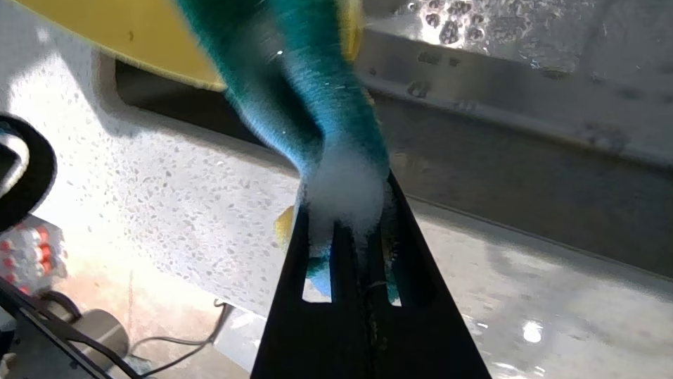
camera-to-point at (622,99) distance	35.1 cm
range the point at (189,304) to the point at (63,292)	59.9 cm
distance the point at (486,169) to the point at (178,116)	19.2 cm
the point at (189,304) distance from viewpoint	143.0 cm
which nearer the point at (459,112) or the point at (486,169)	the point at (486,169)
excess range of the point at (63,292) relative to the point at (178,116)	137.5 cm
